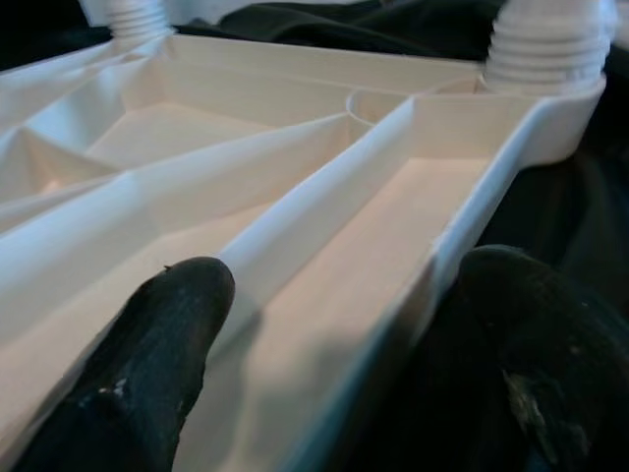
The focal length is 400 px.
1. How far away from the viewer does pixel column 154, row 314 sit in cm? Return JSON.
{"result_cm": 7}
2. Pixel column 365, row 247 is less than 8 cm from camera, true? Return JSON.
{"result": false}
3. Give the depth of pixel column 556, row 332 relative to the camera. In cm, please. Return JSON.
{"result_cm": 7}
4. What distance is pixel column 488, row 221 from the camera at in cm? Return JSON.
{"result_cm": 16}
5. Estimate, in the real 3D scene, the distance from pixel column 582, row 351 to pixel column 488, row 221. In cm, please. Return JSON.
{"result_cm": 11}
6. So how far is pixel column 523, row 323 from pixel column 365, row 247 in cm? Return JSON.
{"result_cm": 9}
